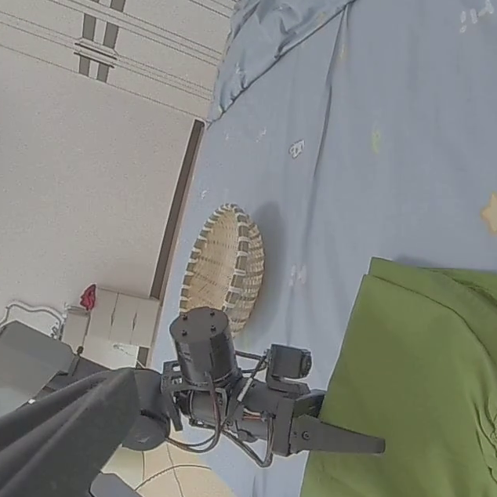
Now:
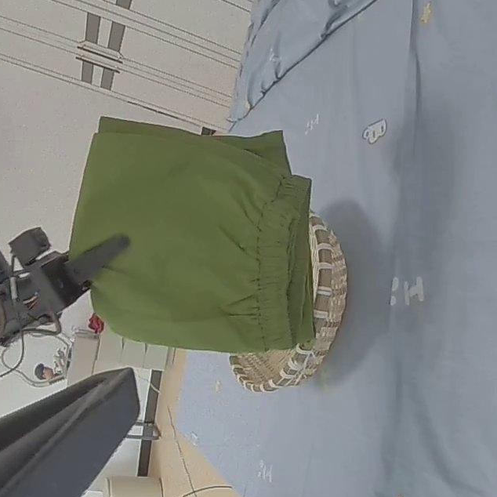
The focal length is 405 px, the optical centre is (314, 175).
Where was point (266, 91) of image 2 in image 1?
[234, 98]
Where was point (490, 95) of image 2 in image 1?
[365, 130]
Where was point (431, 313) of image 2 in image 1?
[309, 294]
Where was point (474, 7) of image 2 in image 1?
[371, 53]
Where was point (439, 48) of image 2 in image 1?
[344, 84]
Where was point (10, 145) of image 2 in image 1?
[10, 129]
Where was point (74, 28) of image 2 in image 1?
[72, 26]
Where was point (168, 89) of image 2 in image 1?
[159, 84]
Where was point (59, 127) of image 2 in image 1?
[57, 113]
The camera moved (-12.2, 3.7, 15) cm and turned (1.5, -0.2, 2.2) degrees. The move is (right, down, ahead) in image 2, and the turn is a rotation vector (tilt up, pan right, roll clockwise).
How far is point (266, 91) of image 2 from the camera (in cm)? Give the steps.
In image 1: (234, 98)
Lens distortion: small
Without the rotation = (234, 98) rotated by (-1.5, 0.2, -2.2) degrees = (233, 112)
Disparity in x = 233 - 266 = -33 px
Pixels from centre = 233 - 314 = -81 px
Depth = (focal length * move right - pixels from centre * move ahead) / disparity = (405 * (-12.2) - (-81) * 15) / (-33) = (-4941 - (-1215)) / (-33) = -3726 / (-33) = 112.9 cm
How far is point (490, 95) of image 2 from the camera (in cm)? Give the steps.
In image 1: (365, 130)
Lens distortion: too large to triangulate
Depth ~ 42.3 cm
